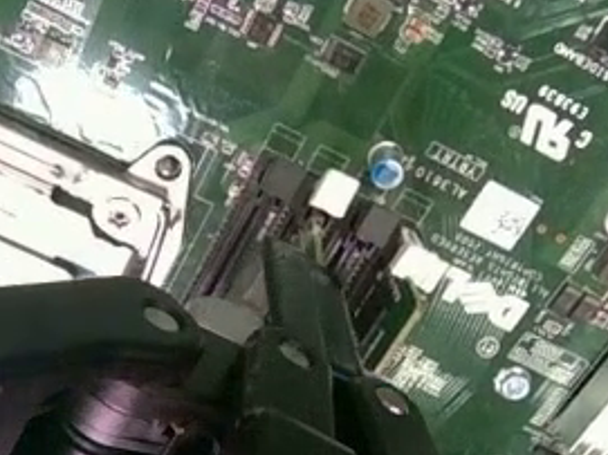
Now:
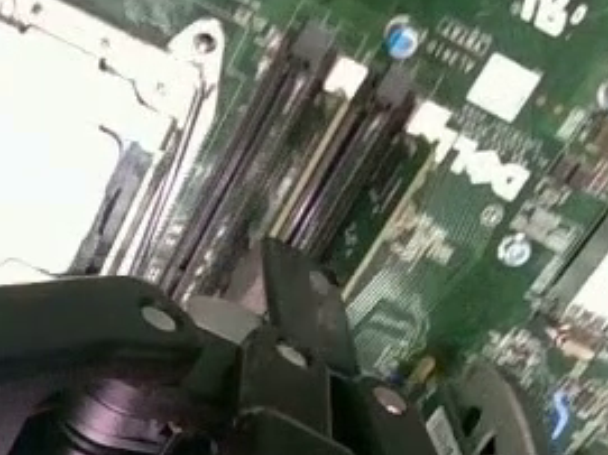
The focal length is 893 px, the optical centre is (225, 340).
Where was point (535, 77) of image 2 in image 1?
[535, 204]
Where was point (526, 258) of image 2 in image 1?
[525, 392]
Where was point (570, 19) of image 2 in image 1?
[575, 143]
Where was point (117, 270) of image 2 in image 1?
hidden
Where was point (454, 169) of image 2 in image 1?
[446, 298]
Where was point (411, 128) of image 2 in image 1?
[396, 268]
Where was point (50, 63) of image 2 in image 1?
out of view
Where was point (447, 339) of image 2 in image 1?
out of view
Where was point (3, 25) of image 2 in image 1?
out of view
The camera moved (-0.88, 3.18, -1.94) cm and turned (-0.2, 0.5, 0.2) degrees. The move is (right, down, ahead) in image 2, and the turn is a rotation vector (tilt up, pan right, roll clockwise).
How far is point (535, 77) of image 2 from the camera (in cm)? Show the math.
In image 1: (535, 204)
Lens distortion: small
Corrected for the turn = (535, 204) rotated by (0.2, -0.5, -0.2) degrees = (526, 200)
Parallax in y = 200 - 77 = 123 px
Pixels from centre = 200 - 340 = -140 px
Depth = (focal length * move down - pixels from centre * move ahead) / parallax = (893 * 3.18 - (-140) * (-1.94)) / 123 = (2839.74 - 271.6) / 123 = 2568.14 / 123 = 20.9 cm
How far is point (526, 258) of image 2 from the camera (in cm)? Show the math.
In image 1: (525, 392)
Lens distortion: small
Corrected for the turn = (525, 392) rotated by (0.2, -0.5, -0.2) degrees = (516, 388)
Parallax in y = 388 - 258 = 130 px
Pixels from centre = 388 - 340 = 48 px
Depth = (focal length * move down - pixels from centre * move ahead) / parallax = (893 * 3.18 - 48 * (-1.94)) / 130 = (2839.74 - (-93.12)) / 130 = 2932.86 / 130 = 22.6 cm
